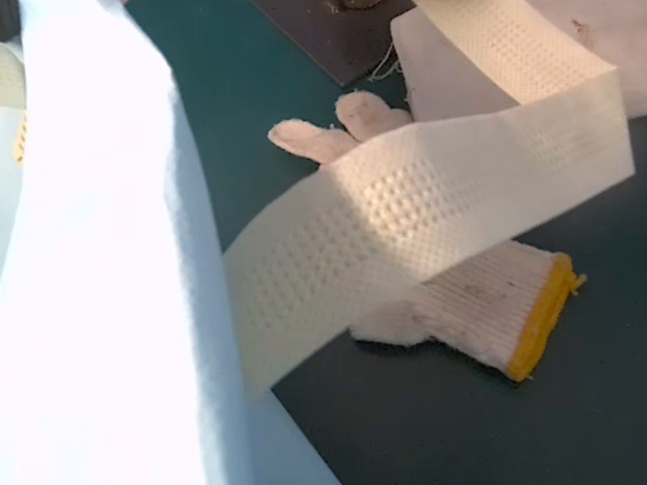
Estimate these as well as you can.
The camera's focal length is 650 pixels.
Are the camera and the spot at pixel column 350, row 399 separated by more than 40 centimeters? (Y/N) N
Are the camera and the spot at pixel column 355, row 280 separated by more than 19 centimeters? (Y/N) N
Are the camera and the spot at pixel column 353, row 171 separated by more than 6 centimeters? (Y/N) Y
Are the camera and the spot at pixel column 432, row 177 separated by more than 27 centimeters? (Y/N) N
Are the camera and the spot at pixel column 16, row 66 separated by more than 22 centimeters? (Y/N) N
Are the camera and the spot at pixel column 351, row 308 separated by more than 5 centimeters? (Y/N) Y
What's the camera depth reading for the spot at pixel column 568, row 413? 30.4 centimeters
Distance from the spot at pixel column 355, row 280 to the spot at pixel column 351, row 308? 0.5 centimeters
